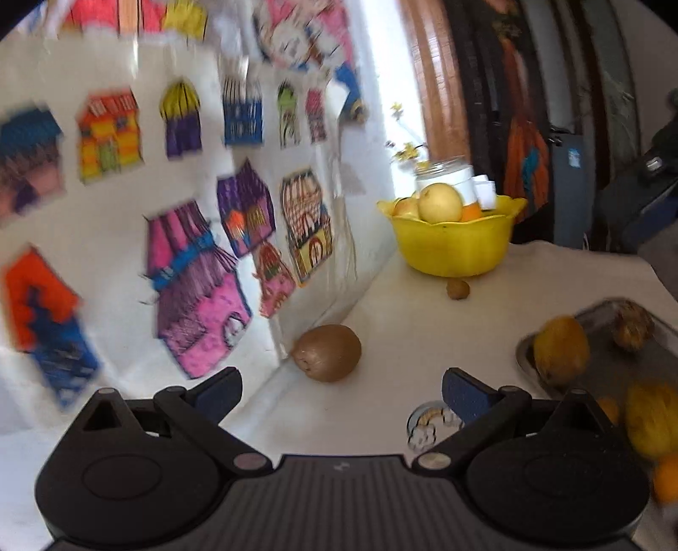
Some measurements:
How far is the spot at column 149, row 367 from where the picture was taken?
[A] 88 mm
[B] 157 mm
B
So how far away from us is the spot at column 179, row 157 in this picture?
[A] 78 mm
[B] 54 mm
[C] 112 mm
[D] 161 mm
D
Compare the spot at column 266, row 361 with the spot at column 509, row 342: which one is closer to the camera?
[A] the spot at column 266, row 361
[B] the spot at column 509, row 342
A
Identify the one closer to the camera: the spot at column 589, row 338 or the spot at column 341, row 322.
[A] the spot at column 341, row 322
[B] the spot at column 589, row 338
B
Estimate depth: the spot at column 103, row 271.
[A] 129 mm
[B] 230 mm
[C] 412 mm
A
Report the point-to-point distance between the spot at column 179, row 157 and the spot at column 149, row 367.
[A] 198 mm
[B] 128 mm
B
